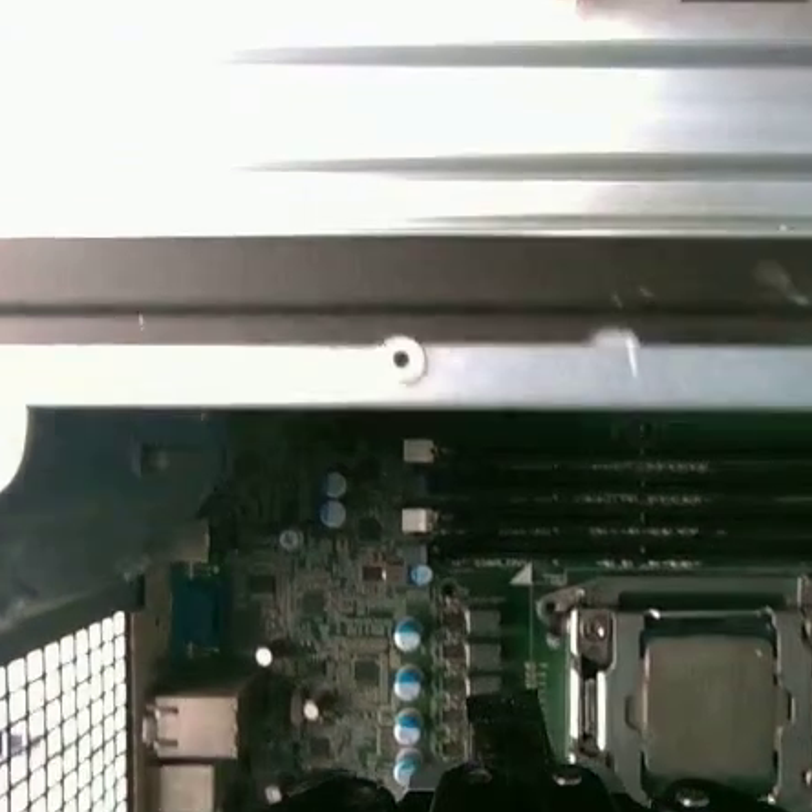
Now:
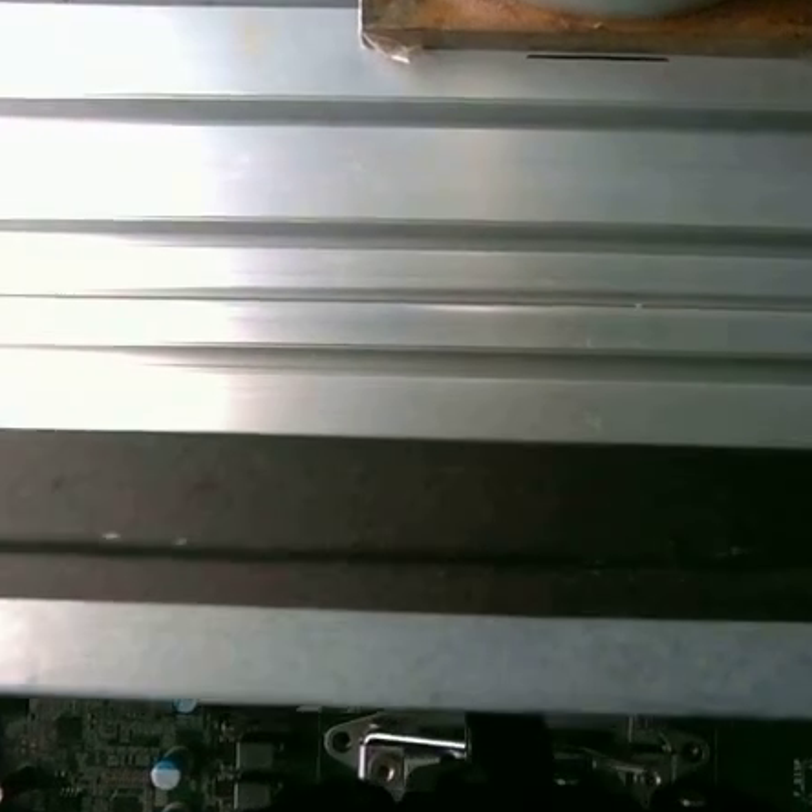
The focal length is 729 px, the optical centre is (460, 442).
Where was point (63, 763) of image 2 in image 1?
[308, 634]
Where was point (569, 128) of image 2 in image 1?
[719, 67]
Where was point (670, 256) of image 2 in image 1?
[810, 183]
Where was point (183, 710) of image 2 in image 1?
[418, 583]
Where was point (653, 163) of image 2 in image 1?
[795, 98]
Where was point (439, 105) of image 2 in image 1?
[602, 47]
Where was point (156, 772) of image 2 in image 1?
[399, 636]
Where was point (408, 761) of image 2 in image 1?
[616, 620]
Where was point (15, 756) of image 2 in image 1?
[267, 629]
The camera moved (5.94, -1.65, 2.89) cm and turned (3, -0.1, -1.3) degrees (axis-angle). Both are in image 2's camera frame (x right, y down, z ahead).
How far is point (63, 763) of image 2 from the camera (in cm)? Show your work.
Same point in image 1: (308, 634)
Lens distortion: small
With the camera's turn undone = (308, 634) rotated by (-3, 0.1, 1.3) degrees = (302, 672)
Parallax in x = 302 − 63 = 239 px
Pixels from centre = 302 − 460 = -158 px
Depth = (focal length × move right − pixels from centre × move ahead) / parallax = (729 × 5.94 − (-158) × 2.89) / 239 = (4330.26 − (-456.62)) / 239 = 4786.88 / 239 = 20.0 cm
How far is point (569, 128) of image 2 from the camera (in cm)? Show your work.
Same point in image 1: (719, 67)
Lens distortion: small
With the camera's turn undone = (719, 67) rotated by (-3, 0.1, 1.3) degrees = (722, 120)
Parallax in x = 722 − 569 = 153 px
Pixels from centre = 722 − 460 = 262 px
Depth = (focal length × move right − pixels from centre × move ahead) / parallax = (729 × 5.94 − 262 × 2.89) / 153 = (4330.26 − 757.18) / 153 = 3573.08 / 153 = 23.4 cm
